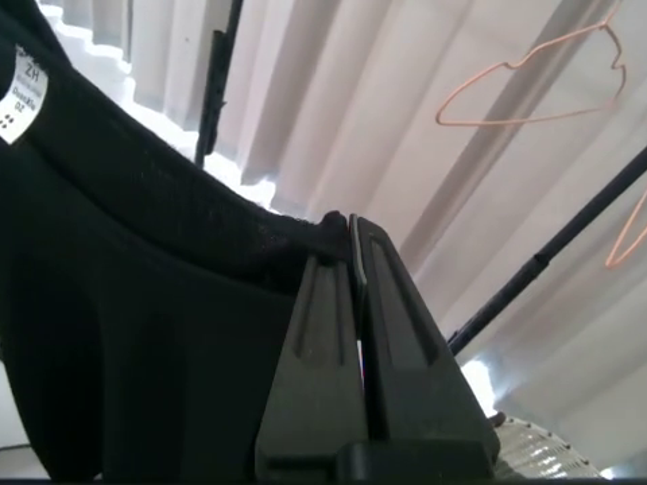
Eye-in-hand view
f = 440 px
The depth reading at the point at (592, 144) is 0.89m.
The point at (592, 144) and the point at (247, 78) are 0.98m apart.
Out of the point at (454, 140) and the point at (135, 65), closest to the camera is the point at (454, 140).
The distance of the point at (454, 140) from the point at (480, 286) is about 0.40m.
